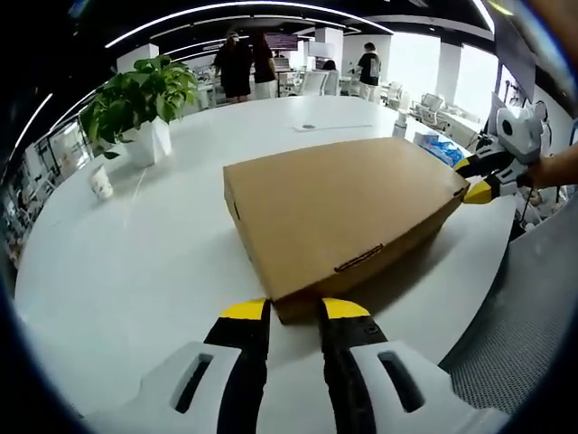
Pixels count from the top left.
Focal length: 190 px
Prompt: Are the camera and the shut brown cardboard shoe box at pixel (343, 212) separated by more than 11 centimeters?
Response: yes

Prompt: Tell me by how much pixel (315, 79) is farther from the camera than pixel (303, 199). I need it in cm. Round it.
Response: approx. 200 centimeters

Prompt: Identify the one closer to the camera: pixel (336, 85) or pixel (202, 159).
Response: pixel (202, 159)

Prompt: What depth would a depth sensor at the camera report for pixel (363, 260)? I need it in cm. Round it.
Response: approx. 11 centimeters

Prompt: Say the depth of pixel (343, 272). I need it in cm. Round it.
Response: approx. 11 centimeters

